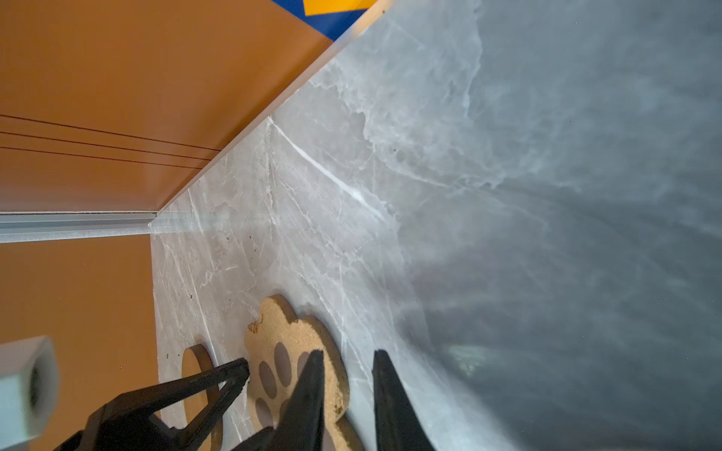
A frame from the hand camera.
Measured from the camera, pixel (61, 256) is 48 centimetres away.
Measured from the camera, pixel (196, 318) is 31 centimetres away.
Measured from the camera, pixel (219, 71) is 17 centimetres away.
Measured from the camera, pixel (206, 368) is 27 centimetres away.
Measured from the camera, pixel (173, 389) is 17 centimetres away.
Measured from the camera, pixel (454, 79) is 9 centimetres away.
